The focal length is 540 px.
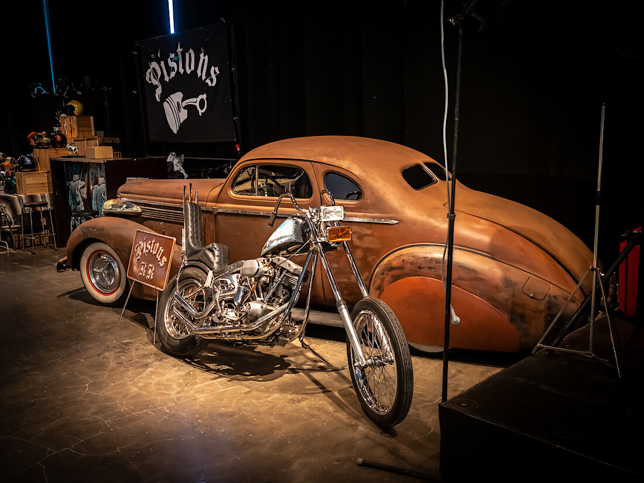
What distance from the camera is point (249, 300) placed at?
3678mm

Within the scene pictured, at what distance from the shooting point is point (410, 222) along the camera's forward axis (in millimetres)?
3869

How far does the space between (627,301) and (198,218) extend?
332cm

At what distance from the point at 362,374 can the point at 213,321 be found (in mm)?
1127

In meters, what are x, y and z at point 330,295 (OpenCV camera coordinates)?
(0.07, 0.42, 4.23)

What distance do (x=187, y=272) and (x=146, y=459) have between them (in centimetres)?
152

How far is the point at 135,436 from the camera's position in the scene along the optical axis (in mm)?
3018

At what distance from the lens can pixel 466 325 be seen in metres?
3.61

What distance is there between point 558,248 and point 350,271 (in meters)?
1.47

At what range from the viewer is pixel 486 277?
3.54 meters

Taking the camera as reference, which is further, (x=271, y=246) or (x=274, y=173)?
(x=274, y=173)

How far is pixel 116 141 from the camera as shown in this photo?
8203mm

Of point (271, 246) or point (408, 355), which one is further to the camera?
point (271, 246)

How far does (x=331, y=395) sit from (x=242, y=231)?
5.66 ft

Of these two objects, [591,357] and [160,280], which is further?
[160,280]

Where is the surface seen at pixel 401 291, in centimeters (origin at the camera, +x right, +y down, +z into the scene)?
(55, 35, 377)

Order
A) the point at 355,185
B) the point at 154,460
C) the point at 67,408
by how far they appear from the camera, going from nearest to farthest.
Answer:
the point at 154,460
the point at 67,408
the point at 355,185

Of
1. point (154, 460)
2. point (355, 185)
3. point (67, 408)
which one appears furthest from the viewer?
point (355, 185)

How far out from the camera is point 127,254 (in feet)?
16.7

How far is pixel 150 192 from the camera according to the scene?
5277 mm

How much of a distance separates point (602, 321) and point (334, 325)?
188cm

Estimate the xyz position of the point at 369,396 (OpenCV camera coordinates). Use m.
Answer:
(0.27, 0.89, 3.13)

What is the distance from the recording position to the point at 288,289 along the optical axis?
3.63m
